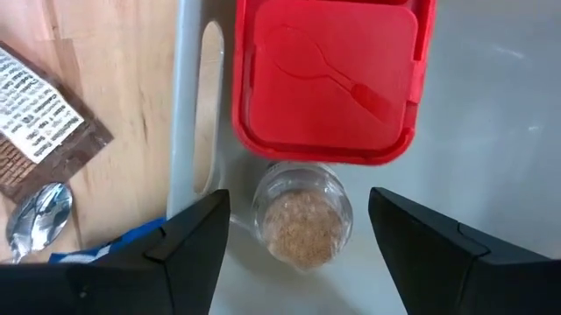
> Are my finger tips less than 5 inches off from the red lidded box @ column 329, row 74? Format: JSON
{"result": true}
